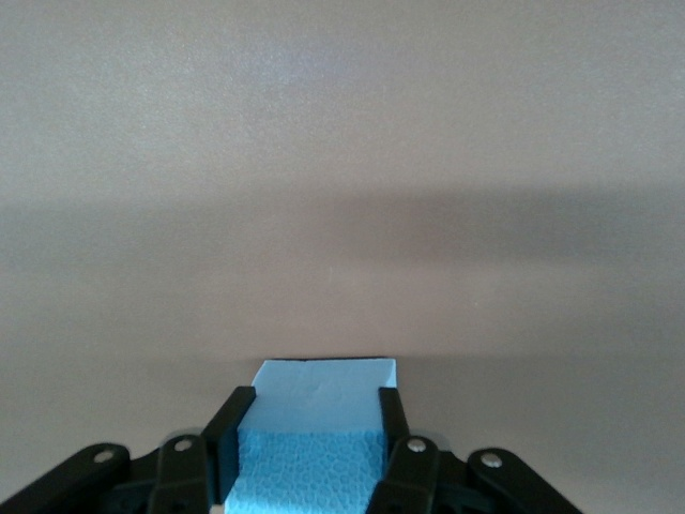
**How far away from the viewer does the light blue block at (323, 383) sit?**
17.1 centimetres

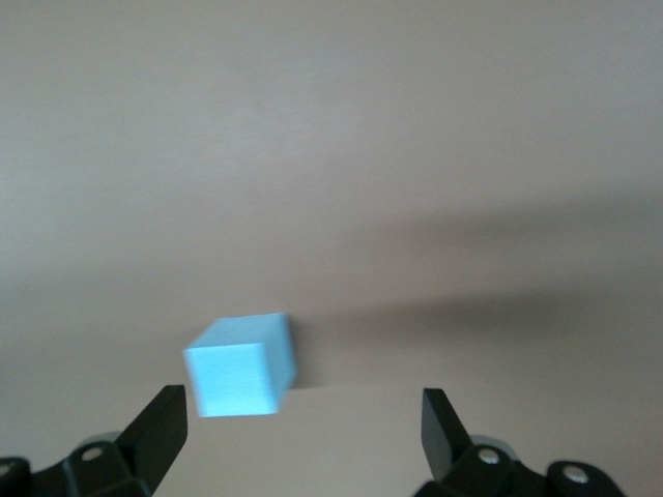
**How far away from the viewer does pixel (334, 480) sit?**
37.7 centimetres

